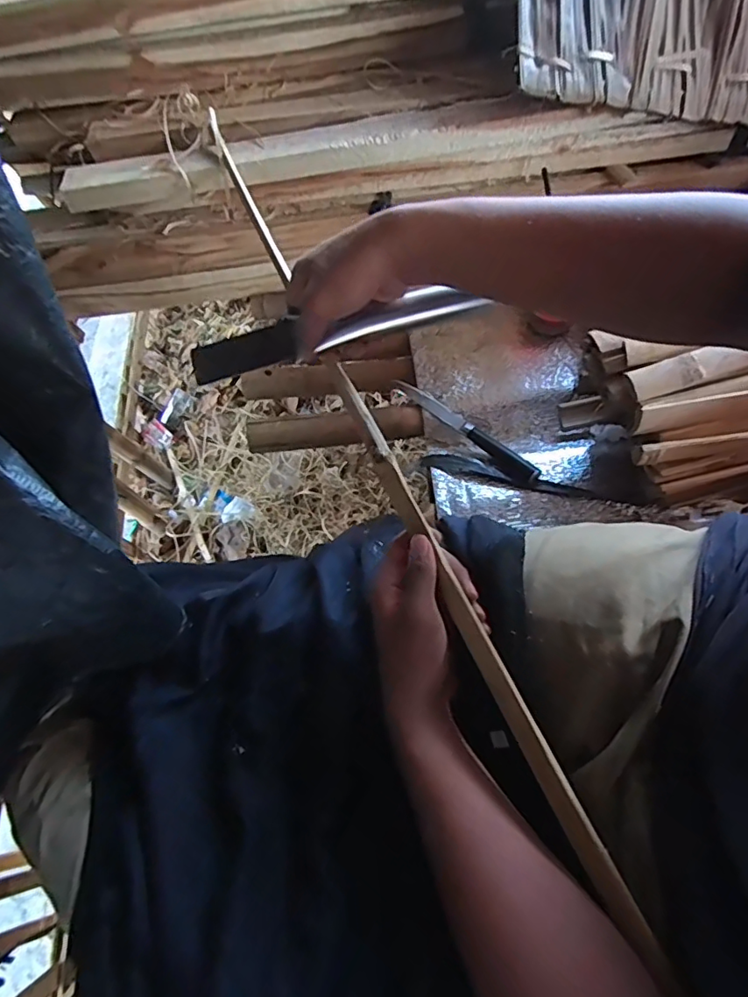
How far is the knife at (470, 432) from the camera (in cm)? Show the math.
Edges: (397, 382), (535, 482)
True size across the line of sight ≈ 21.5 cm
Size in the image = sqrt((535 - 397)^2 + (482 - 382)^2) = 170 px
Focal length ≈ 540 px
Depth = focal length * true size / size in the image = 540 * 21.5 / 170 = 68.3 cm
